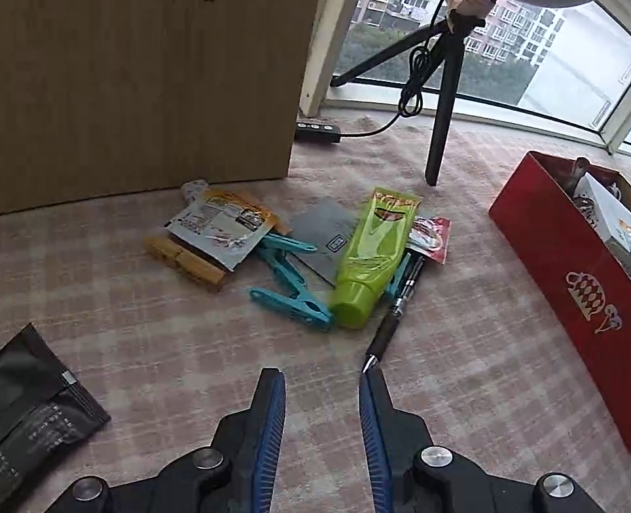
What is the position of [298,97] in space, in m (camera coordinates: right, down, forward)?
(-0.014, -0.129, 0.309)

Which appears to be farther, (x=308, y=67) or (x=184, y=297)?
(x=308, y=67)

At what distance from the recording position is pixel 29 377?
0.174 m

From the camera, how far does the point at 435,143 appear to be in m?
0.399

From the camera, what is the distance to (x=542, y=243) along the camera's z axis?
1.140ft

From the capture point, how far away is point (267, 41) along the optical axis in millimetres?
268

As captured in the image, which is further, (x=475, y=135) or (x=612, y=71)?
(x=612, y=71)

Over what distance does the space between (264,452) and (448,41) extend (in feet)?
1.339

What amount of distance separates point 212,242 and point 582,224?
30.9 cm

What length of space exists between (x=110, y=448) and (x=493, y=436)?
0.787 feet

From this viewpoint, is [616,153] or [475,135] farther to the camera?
[616,153]

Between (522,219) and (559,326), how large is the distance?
0.376ft

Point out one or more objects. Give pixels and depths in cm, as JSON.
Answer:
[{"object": "coffee sachet", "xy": [429, 237], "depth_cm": 34.1}, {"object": "grey card", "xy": [324, 237], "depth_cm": 31.2}, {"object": "black pen", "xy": [396, 316], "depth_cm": 27.3}, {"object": "wooden board", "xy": [69, 27], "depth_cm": 19.6}, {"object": "red box", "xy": [592, 289], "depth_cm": 29.6}, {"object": "snack packet", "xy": [219, 224], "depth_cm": 27.6}]

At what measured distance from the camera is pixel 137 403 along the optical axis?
7.71 inches

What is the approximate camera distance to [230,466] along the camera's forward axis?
7.5 centimetres

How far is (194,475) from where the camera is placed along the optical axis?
7.0cm

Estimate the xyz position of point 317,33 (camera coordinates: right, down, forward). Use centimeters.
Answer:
(0.1, -23.7, 38.2)

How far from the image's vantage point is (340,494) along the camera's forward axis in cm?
19.2
